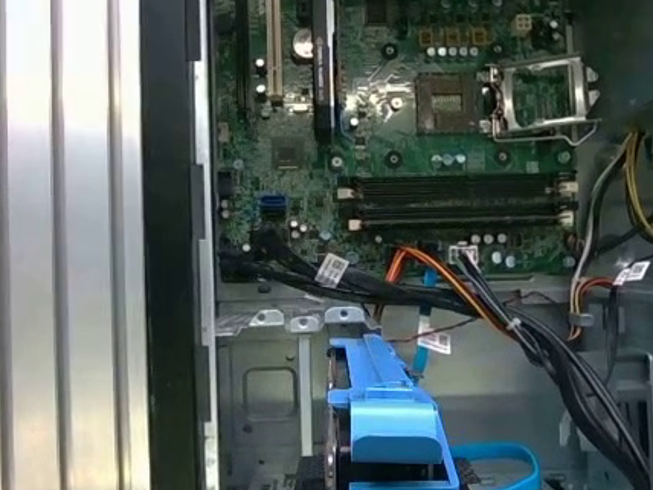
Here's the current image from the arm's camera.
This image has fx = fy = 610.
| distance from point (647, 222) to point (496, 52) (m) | 0.16 |
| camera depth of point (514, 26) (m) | 0.41 |
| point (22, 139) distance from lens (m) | 0.43 |
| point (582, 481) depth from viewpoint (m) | 0.41 |
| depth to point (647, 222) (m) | 0.42 |
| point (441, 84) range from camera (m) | 0.41 |
